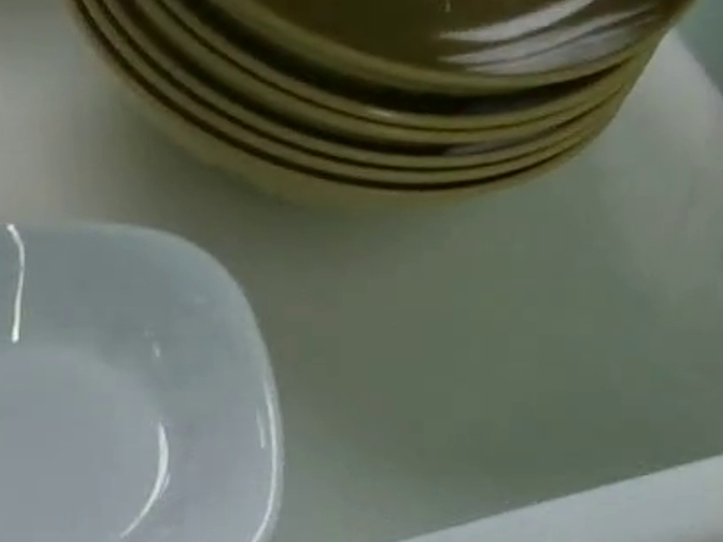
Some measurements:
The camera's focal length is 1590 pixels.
depth check: point (460, 379) vs point (42, 470), which is farther
point (460, 379)

how far apart point (99, 465) and point (25, 507)
approx. 1.0 inches

Say the depth of point (490, 16).
approx. 19.1 inches

